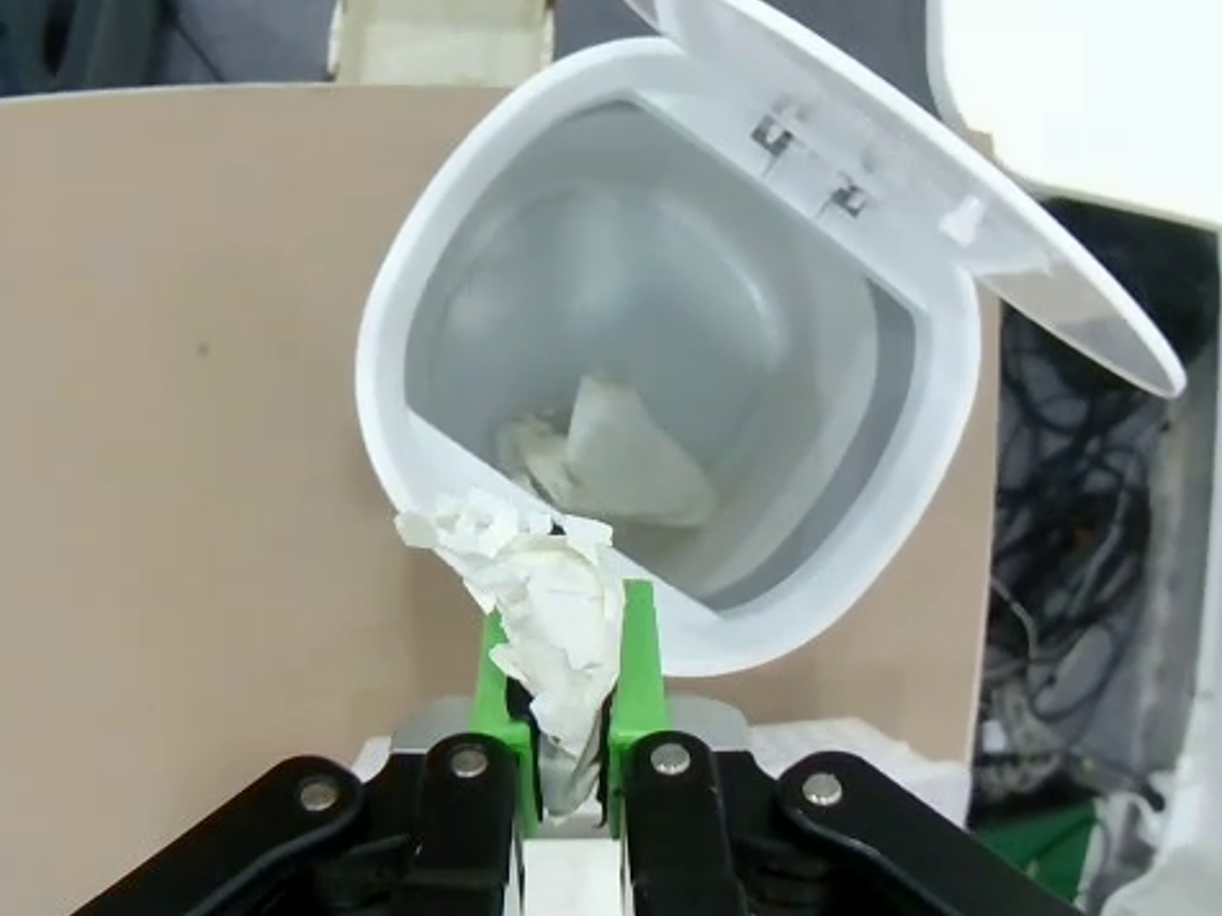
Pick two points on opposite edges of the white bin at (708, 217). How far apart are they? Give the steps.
Physical size ≈ 13.3 cm
Opposite edges: (458, 146), (920, 516)
Size in pixels = √((920 − 458)² + (516 − 146)²) = 592 px
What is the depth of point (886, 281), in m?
0.219
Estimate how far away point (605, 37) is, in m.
1.220
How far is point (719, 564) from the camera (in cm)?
27.4
